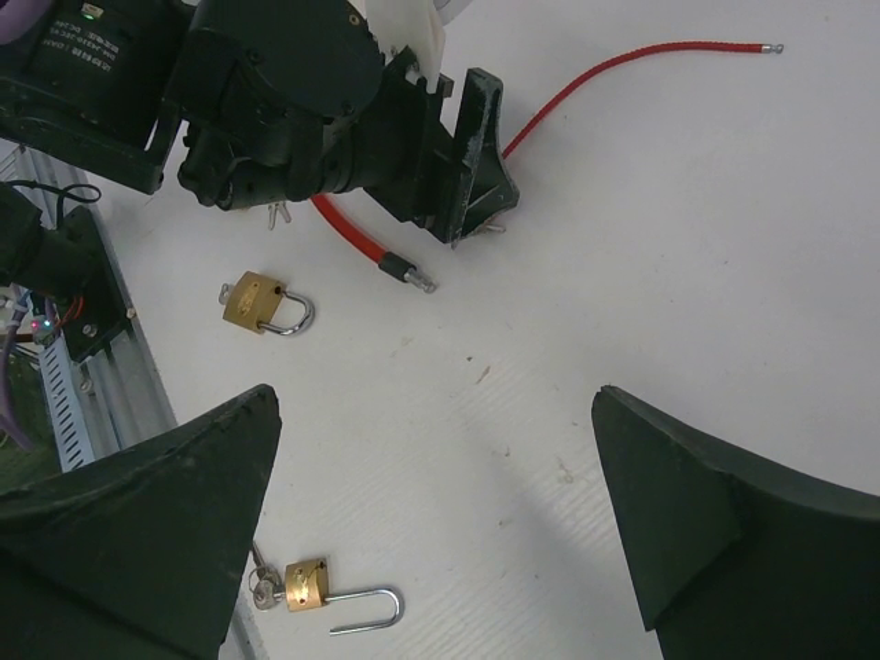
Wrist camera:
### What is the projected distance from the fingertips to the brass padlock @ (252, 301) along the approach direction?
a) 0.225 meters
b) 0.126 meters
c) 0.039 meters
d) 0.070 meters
a) 0.225 meters

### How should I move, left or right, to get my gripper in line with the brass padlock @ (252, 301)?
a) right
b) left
b) left

